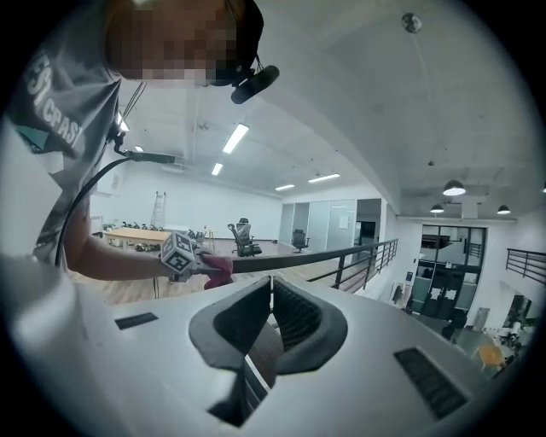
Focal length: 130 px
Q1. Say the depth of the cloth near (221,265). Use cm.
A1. 37.7 cm

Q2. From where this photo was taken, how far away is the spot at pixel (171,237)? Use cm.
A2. 28.9 cm

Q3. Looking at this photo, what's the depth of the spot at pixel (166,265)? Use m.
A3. 0.267 m

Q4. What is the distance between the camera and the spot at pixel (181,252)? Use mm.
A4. 272 mm

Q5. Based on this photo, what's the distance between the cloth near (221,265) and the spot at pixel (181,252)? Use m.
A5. 0.139 m

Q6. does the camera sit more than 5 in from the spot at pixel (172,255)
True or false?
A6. true

